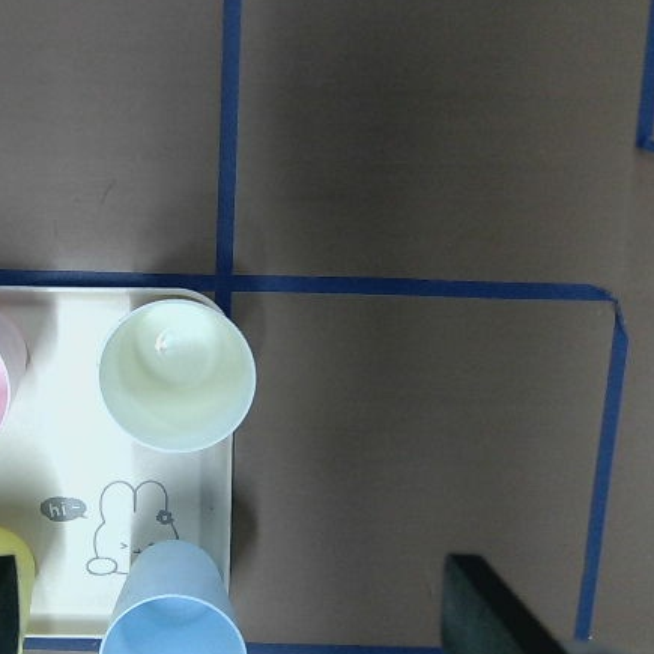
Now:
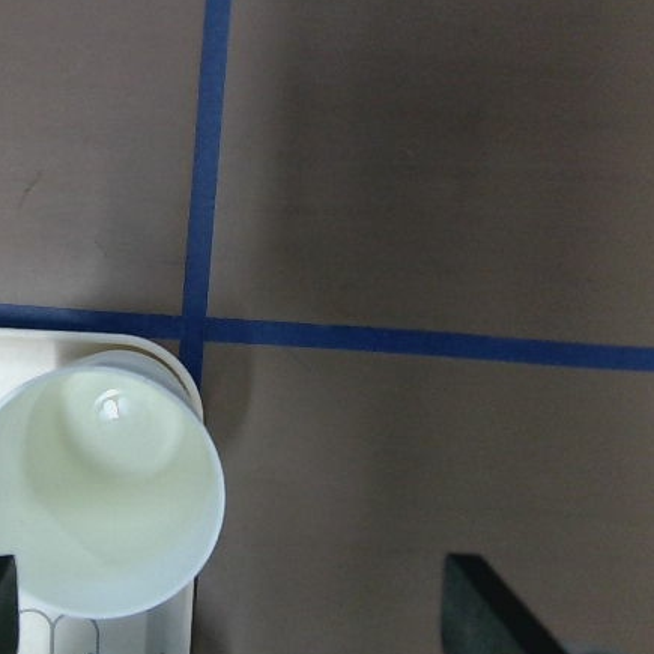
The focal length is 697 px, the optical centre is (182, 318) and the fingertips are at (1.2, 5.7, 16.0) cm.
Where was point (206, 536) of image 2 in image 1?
[242, 406]
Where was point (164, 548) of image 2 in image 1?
[215, 420]
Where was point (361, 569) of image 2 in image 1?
[347, 444]
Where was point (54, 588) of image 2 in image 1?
[148, 439]
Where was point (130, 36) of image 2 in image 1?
[171, 84]
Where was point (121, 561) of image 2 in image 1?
[187, 429]
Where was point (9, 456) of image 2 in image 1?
[114, 366]
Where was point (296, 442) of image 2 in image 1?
[298, 358]
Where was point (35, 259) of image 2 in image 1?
[114, 239]
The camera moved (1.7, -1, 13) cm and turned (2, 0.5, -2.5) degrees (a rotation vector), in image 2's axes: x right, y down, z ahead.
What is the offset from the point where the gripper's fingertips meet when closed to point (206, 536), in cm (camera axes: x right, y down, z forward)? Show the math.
In image 1: (242, 406)
Lens distortion: small
Corrected for the turn = (242, 406) rotated by (-2, -0.5, 2.5) degrees = (232, 433)
Parallax in y = 433 - 536 = -103 px
Pixels from centre = 433 - 318 = 115 px
Depth = (focal length · move down - pixels from centre · move ahead) / parallax = (697 · (-1) - 115 · 13) / (-103) = (-697 - 1495) / (-103) = -2192 / (-103) = 21.3 cm
Right of the camera = (x - centre x) · depth / focal length = (206 - 182) · 21.3 / 697 = 0.7 cm
Down from the camera = (y - centre y) · depth / focal length = (536 - 318) · 21.3 / 697 = 6.7 cm
Offset = (right, down, depth) - fingertips = (0.7, 6.7, 21.3) - (1.2, 5.7, 16.0) = (-0.5, 1.0, 5.3) cm
Between the fingers? no
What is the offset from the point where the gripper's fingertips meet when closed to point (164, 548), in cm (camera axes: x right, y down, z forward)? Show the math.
In image 1: (215, 420)
Lens distortion: small
Corrected for the turn = (215, 420) rotated by (-2, -0.5, 2.5) degrees = (204, 446)
Parallax in y = 446 - 548 = -102 px
Pixels from centre = 446 - 318 = 128 px
Depth = (focal length · move down - pixels from centre · move ahead) / parallax = (697 · (-1) - 128 · 13) / (-102) = (-697 - 1664) / (-102) = -2361 / (-102) = 23.1 cm
Right of the camera = (x - centre x) · depth / focal length = (164 - 182) · 23.1 / 697 = -0.6 cm
Down from the camera = (y - centre y) · depth / focal length = (548 - 318) · 23.1 / 697 = 7.6 cm
Offset = (right, down, depth) - fingertips = (-0.6, 7.6, 23.1) - (1.2, 5.7, 16.0) = (-1.8, 1.9, 7.1) cm
Between the fingers? no
